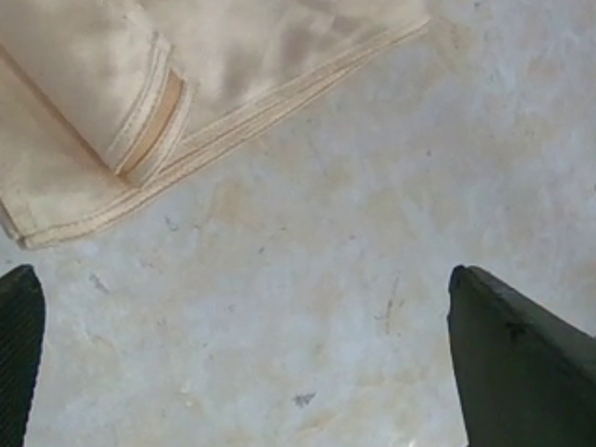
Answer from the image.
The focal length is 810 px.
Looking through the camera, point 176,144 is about 0.32 meters away.
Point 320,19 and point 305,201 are 0.08 meters apart.
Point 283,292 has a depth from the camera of 0.36 meters.
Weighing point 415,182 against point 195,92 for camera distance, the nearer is point 195,92.
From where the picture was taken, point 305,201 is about 0.37 meters away.
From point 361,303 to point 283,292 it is 0.05 meters.
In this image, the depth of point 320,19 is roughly 0.37 meters.
